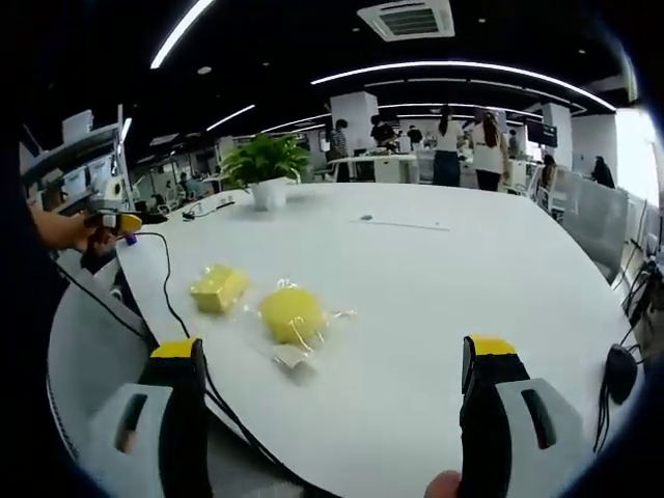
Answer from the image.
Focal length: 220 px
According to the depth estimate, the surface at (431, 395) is 6.5 in from the camera.
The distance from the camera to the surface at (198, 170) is 201.3 in.
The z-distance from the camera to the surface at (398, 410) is 6.2 in.
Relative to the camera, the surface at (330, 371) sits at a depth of 8.4 in.
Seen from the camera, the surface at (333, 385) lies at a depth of 7.7 in.
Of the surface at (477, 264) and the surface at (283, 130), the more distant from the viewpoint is the surface at (283, 130).
